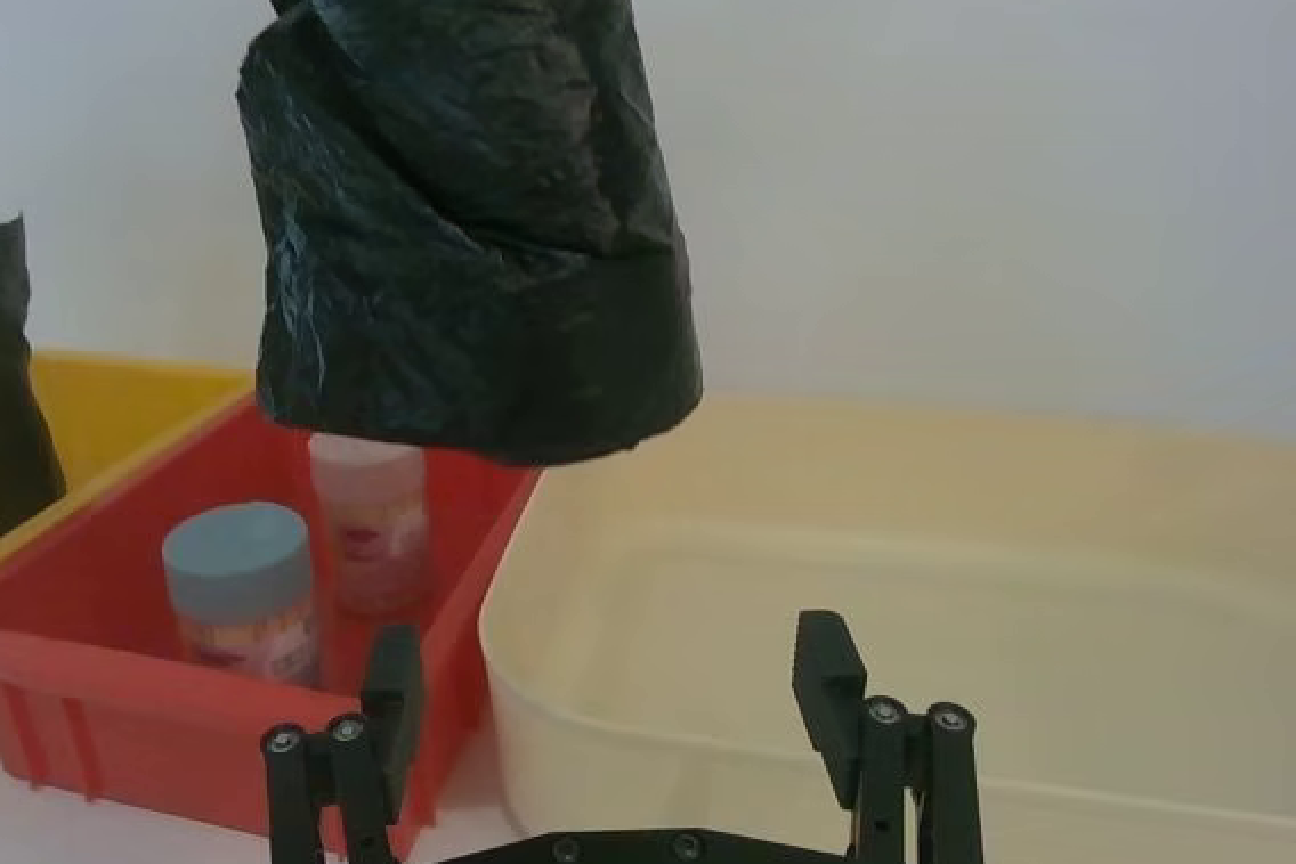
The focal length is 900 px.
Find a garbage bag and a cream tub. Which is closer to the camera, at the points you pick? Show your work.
Garbage bag: at (478, 194), depth ~ 11.6 cm
Cream tub: at (932, 650), depth ~ 39.9 cm
Depths: 11.6 < 39.9
Answer: garbage bag
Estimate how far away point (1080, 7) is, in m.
0.419
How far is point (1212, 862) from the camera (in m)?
0.227
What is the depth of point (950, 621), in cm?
41.9
